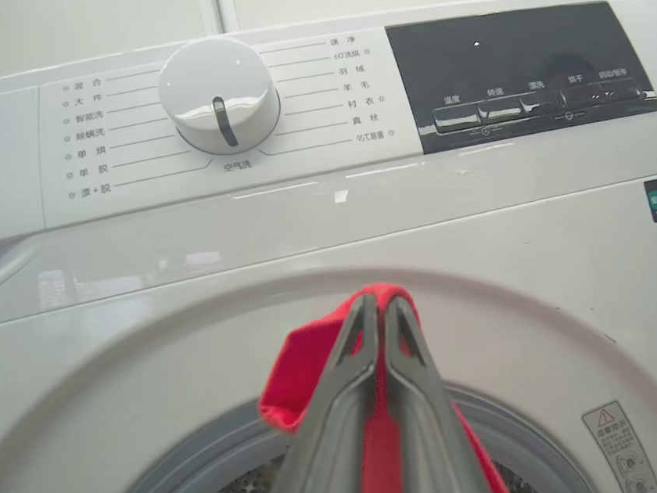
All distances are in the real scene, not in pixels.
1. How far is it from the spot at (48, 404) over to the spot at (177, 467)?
A straight line from the spot at (48, 404) to the spot at (177, 467) would be 65 mm long.
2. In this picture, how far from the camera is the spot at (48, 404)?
The spot at (48, 404) has a depth from the camera of 188 mm.
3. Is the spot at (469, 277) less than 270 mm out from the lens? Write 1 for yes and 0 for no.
1
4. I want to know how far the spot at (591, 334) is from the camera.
Seen from the camera, the spot at (591, 334) lies at a depth of 181 mm.
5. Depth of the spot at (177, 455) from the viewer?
The picture puts the spot at (177, 455) at a depth of 189 mm.
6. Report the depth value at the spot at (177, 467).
The scene depth at the spot at (177, 467) is 188 mm.
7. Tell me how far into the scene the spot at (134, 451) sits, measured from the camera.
The distance between the lens and the spot at (134, 451) is 189 mm.
